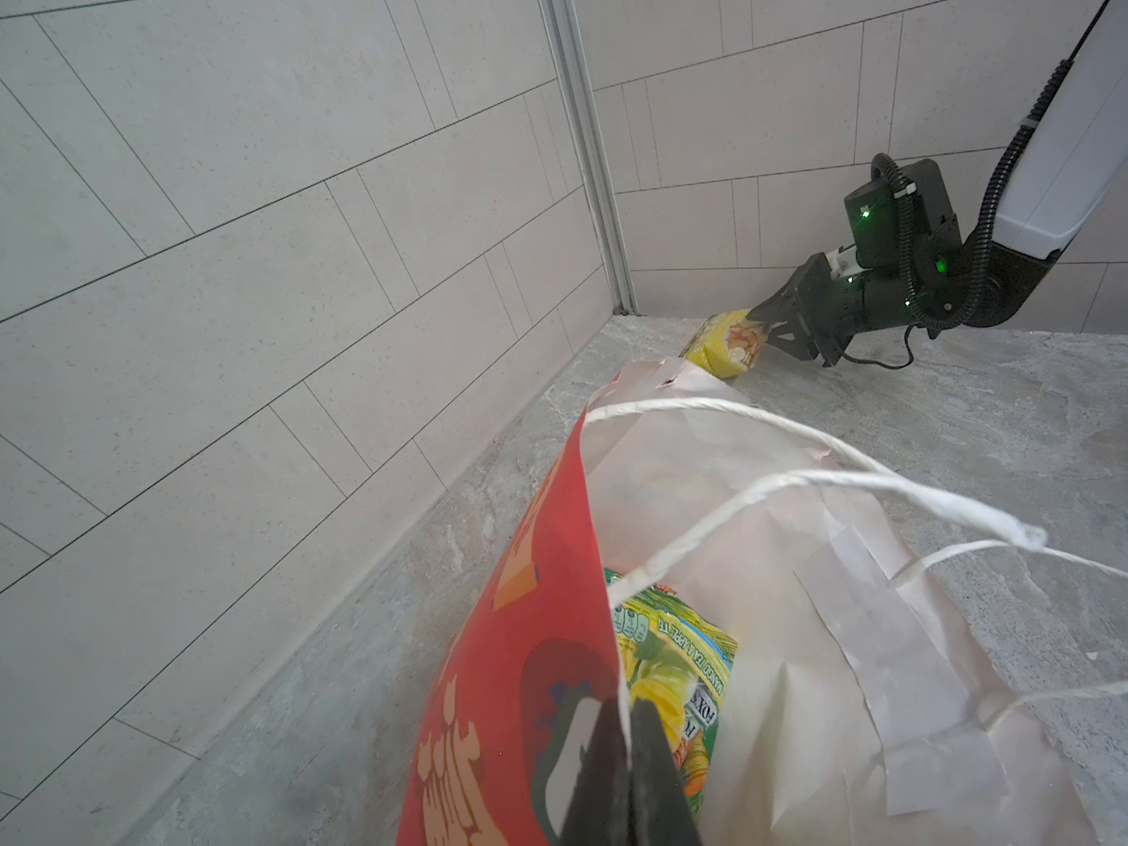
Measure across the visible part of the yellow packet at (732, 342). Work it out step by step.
Actual span: about 8.3 cm
Edge pixels: (703, 325), (756, 357)
Apparent span = sqrt((756 - 703)^2 + (357 - 325)^2) = 62 px
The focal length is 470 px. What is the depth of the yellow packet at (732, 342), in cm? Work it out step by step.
Depth = focal length * actual span / apparent span = 470 * 8.3 / 62 = 62.9 cm
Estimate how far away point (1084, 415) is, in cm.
45.0
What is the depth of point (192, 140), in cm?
37.4
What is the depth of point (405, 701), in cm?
41.1
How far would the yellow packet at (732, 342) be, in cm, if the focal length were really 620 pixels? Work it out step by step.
Depth = focal length * actual span / apparent span = 620 * 8.3 / 62 = 83.0 cm
